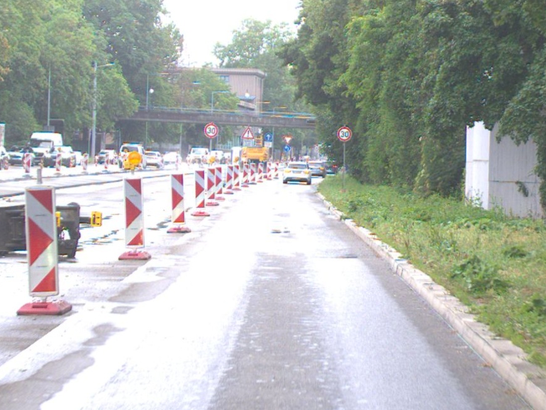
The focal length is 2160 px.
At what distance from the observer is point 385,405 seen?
13.4 m

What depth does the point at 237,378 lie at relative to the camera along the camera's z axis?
15.1 metres

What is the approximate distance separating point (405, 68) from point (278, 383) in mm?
59469

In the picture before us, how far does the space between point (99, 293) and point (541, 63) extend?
931 inches

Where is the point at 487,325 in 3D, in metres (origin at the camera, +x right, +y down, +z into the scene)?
(1.83, 1.02, 18.36)

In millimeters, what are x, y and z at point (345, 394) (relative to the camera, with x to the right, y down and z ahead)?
(475, 1225, 14036)

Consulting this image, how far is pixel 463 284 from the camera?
79.8 feet

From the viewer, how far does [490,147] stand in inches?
2268

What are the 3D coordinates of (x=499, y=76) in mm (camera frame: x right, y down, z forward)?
(4898, -2760, 46566)

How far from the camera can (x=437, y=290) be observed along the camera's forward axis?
24.7 metres

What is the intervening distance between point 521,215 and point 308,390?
2955 centimetres

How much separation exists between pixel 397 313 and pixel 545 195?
97.4ft

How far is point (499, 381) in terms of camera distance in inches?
589

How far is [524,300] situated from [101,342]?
17.4 ft

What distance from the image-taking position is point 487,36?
46.3 metres

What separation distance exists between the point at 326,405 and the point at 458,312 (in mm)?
7920

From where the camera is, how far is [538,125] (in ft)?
147

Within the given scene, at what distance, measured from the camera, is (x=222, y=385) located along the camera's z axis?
1483 centimetres
